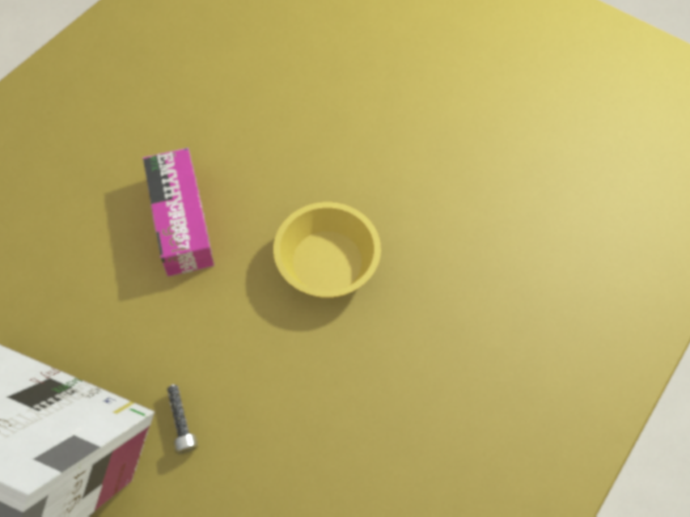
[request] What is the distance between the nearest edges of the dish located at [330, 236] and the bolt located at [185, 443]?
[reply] 10.3cm
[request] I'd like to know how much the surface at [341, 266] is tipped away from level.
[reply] 0 degrees
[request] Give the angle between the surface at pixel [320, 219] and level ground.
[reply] 67 degrees
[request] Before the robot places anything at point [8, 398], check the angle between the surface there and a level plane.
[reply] 54 degrees
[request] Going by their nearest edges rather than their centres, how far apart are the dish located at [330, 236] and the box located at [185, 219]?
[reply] 4.5cm
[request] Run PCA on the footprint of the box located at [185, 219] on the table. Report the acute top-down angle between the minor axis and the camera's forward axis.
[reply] 75 degrees
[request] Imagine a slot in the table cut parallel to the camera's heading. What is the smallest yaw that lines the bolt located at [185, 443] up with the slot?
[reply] 21 degrees
